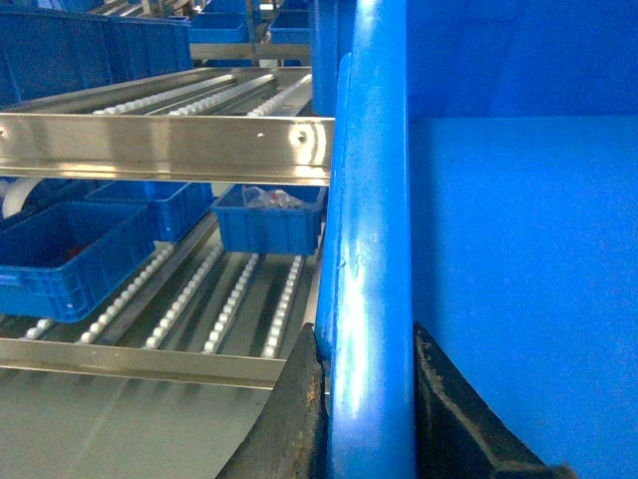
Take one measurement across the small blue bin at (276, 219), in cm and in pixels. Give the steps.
Physical size ≈ 30.7 cm
Endpoints: (218, 218), (320, 221)
Apparent size = √((320 - 218)² + (221 - 218)²) = 102 px
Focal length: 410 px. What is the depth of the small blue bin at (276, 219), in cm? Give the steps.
Depth = focal length × physical size / apparent size = 410 × 30.7 / 102 = 123.4 cm
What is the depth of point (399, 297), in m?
0.083
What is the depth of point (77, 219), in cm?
129.9
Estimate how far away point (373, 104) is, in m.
0.105
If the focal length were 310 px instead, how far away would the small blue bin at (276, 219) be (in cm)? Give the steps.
Depth = focal length × physical size / apparent size = 310 × 30.7 / 102 = 93.3 cm
